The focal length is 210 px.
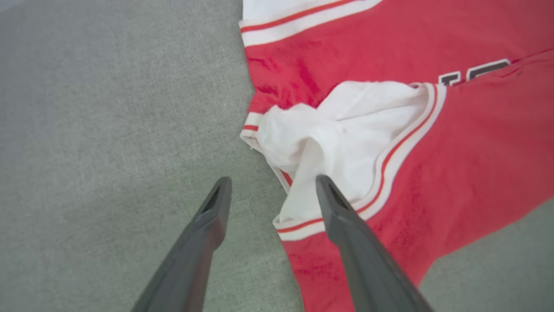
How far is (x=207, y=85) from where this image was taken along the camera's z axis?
0.165m

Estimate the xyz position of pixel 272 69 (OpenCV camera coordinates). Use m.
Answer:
(-0.004, -0.057, 0.156)

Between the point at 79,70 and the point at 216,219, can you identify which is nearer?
the point at 216,219

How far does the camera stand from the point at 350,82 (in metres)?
0.155

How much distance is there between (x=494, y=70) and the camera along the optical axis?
15.4cm

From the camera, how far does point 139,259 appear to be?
14.3cm

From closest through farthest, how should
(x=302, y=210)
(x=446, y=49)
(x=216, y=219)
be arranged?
(x=216, y=219) < (x=302, y=210) < (x=446, y=49)

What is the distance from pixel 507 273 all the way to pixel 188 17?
1.000ft

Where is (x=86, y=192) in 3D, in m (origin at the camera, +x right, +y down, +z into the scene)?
(-0.146, 0.035, 0.156)

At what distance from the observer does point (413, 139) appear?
14.3 cm

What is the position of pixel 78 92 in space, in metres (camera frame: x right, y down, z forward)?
(-0.166, -0.045, 0.170)

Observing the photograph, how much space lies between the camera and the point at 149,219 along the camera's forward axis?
14.8cm

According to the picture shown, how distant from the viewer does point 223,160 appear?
153 mm

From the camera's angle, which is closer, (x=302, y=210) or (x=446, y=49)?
(x=302, y=210)

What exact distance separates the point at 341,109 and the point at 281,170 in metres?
0.058

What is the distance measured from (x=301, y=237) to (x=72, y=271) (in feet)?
0.551

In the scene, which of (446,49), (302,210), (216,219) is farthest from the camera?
(446,49)

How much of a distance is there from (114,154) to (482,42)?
0.986 ft

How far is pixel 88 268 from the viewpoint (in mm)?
144

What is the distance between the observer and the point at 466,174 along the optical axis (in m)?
0.143

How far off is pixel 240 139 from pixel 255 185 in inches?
1.37

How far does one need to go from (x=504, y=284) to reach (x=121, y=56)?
0.331 meters
